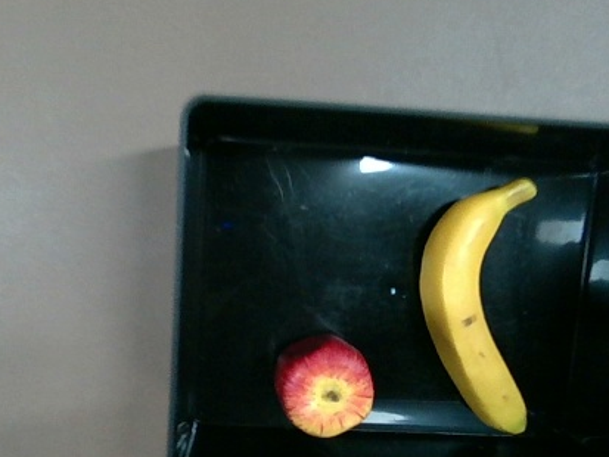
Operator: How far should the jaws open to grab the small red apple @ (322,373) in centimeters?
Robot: It's about 6.3 cm across.
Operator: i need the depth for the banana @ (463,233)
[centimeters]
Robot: Looks like 40.1 cm.
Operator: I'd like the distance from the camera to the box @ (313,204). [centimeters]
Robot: It's 43.2 cm away.
